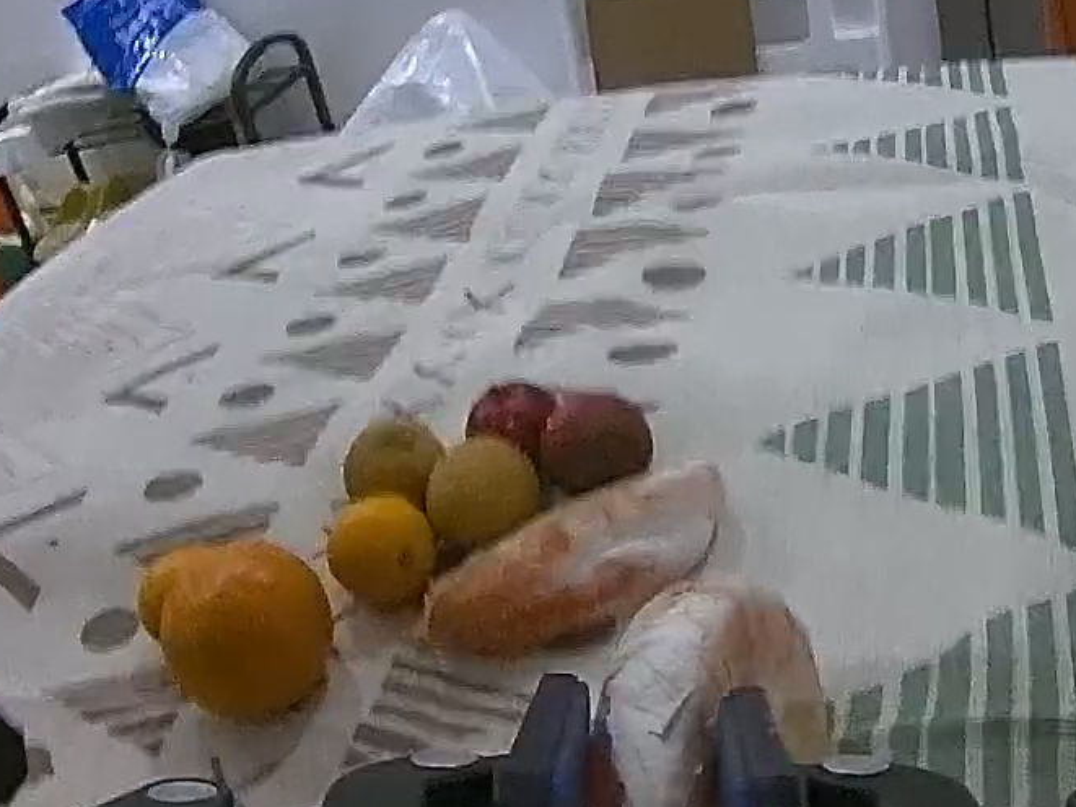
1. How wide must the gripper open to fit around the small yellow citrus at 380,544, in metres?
0.024
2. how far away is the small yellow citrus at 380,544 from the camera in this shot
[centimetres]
26.3
